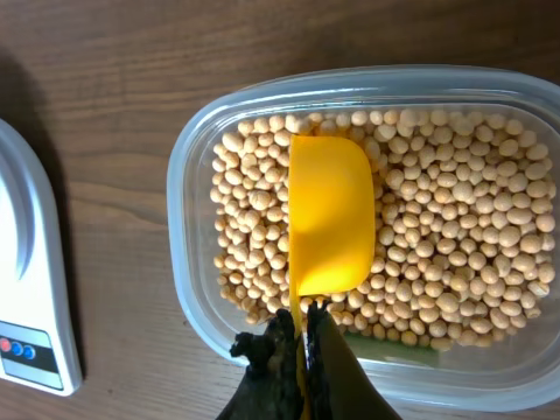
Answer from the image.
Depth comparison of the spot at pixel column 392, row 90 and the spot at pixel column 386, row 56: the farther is the spot at pixel column 386, row 56.
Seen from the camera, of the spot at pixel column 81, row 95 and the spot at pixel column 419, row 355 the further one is the spot at pixel column 81, row 95.
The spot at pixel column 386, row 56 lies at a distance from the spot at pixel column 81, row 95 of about 8.0in.
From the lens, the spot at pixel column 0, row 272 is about 10.6in away.
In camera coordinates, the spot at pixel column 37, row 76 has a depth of 10.7in.
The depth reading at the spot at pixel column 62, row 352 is 11.3in.
